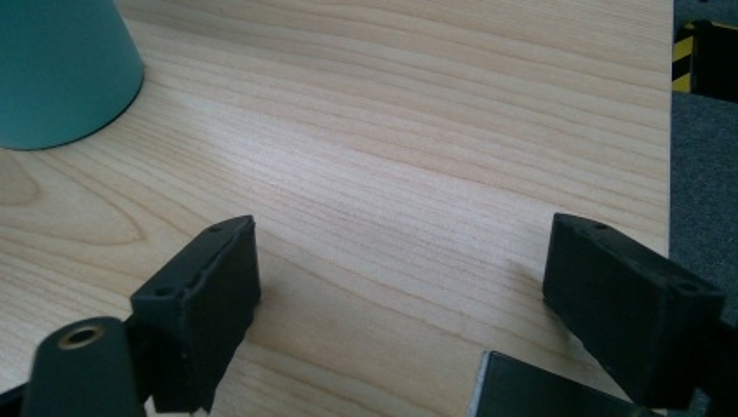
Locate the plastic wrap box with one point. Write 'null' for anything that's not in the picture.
null
Which object, the cup or the surface at (549, 51), has more distance to the camera? Write 'null' for anything that's not in the picture.
the surface at (549, 51)
